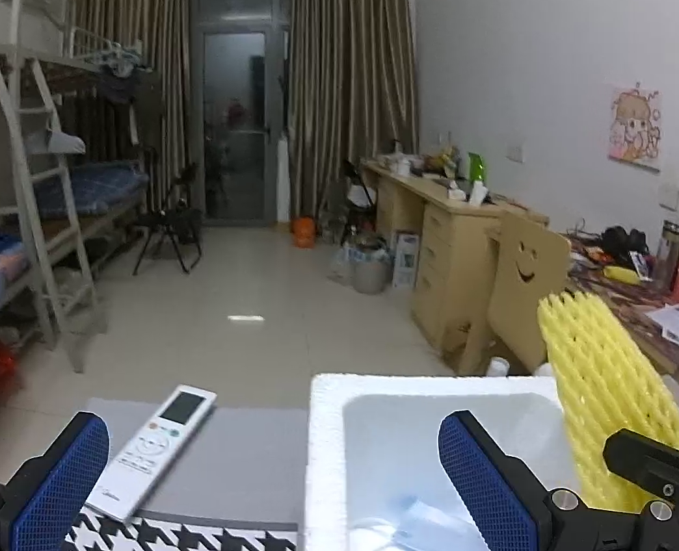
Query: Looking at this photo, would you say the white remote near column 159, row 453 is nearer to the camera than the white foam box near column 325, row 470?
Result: no
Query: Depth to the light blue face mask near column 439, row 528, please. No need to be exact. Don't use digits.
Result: twenty-four centimetres
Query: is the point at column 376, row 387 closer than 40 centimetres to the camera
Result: yes
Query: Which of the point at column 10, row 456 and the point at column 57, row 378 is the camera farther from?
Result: the point at column 57, row 378
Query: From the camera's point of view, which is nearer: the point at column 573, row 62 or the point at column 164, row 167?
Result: the point at column 573, row 62
